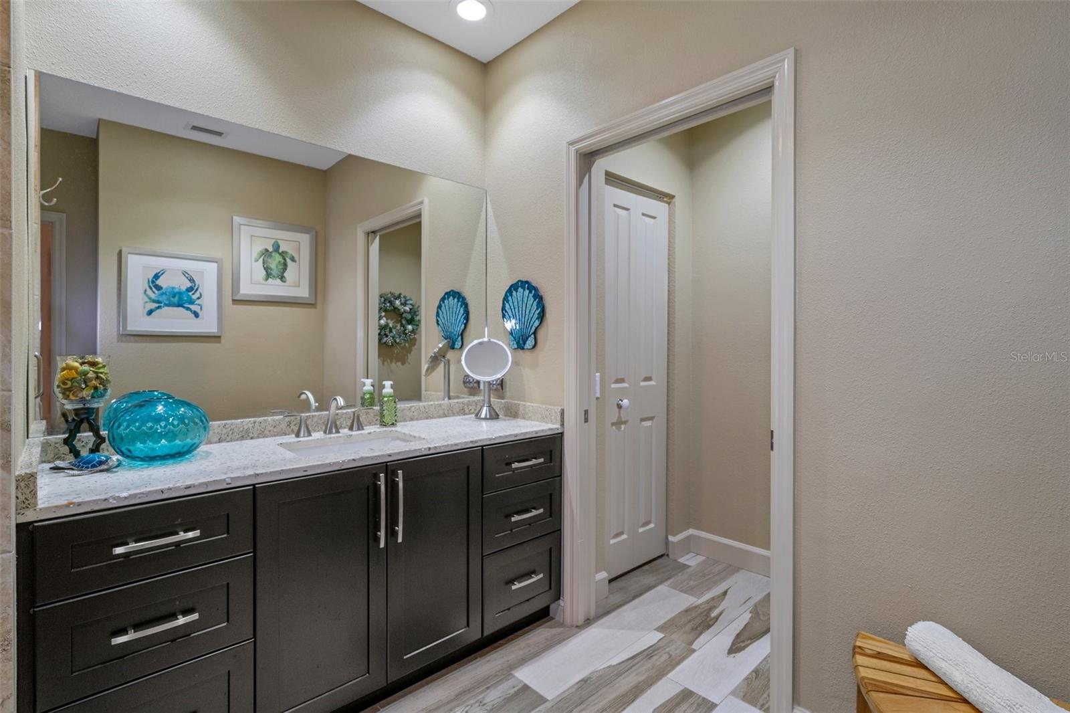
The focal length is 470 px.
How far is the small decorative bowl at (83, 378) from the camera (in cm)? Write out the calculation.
Opposite edges: (54, 381), (111, 381)
True size ≈ 16.4 cm
Size in the image = 111 - 54 = 57 px
Depth = focal length * true size / size in the image = 470 * 16.4 / 57 = 135.2 cm
